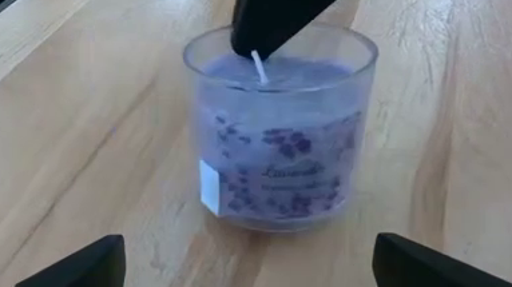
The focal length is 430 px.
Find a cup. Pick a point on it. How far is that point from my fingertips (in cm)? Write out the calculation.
Where the fingertips would meet: pixel (247, 249), depth ≈ 10.9 cm
Cup: pixel (280, 122), depth ≈ 10.7 cm
Ahead = object depth - fingertip depth = 10.7 - 10.9 = -0.2 cm
Right of the fingertips ≈ 0.8 cm
Down from the fingertips ≈ -3.2 cm
Straight-line distance = √(ahead² + right² + down²) = √((-0.2)² + 0.8² + (-3.2)²) = 3.3 cm
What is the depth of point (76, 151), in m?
0.16
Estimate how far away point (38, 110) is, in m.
0.18
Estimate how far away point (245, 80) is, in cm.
11.8
